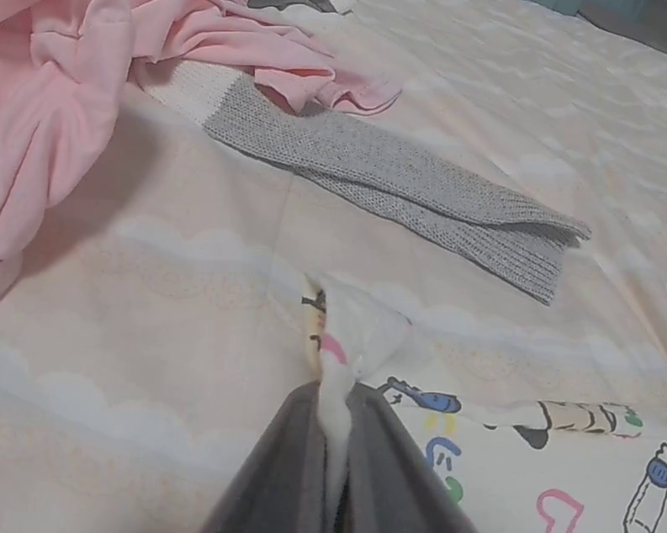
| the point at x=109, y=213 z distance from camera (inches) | 7 |
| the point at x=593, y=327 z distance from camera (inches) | 9 |
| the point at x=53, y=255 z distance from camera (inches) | 6 |
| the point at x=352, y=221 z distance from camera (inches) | 9 |
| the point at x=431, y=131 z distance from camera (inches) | 12 |
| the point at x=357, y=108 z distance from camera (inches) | 12 |
